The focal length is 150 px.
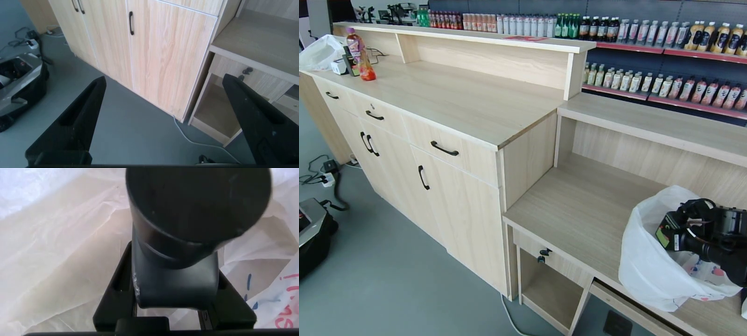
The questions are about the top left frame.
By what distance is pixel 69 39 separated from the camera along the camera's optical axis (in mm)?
1178

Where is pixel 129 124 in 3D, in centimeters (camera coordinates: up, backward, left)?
(-24.9, -101.3, 13.2)

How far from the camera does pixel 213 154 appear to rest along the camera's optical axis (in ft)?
2.996

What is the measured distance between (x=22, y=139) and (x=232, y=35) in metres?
1.261

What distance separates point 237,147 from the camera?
37.28 inches

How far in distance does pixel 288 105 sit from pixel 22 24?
7.396 ft

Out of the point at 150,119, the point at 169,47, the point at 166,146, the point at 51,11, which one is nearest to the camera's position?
the point at 169,47

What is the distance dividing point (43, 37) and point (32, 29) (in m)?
0.132

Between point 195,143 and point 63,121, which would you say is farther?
point 195,143

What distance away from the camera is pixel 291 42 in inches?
23.10

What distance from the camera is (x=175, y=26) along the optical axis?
609mm

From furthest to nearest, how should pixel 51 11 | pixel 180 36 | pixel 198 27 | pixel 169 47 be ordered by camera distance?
pixel 51 11
pixel 169 47
pixel 180 36
pixel 198 27

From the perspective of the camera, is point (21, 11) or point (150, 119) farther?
point (21, 11)

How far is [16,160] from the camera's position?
0.846 m

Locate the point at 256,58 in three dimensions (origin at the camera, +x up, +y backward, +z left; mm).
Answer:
(101, -530, -378)

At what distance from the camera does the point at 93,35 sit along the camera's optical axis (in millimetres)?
957

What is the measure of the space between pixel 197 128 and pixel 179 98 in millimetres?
292

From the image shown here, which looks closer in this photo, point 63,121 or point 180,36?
point 63,121

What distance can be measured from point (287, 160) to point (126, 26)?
78.3cm

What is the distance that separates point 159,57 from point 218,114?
55.2cm

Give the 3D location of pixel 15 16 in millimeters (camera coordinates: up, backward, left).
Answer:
(780, -1669, 1490)

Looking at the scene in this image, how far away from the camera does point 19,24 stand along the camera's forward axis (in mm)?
1583

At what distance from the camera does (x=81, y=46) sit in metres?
1.142
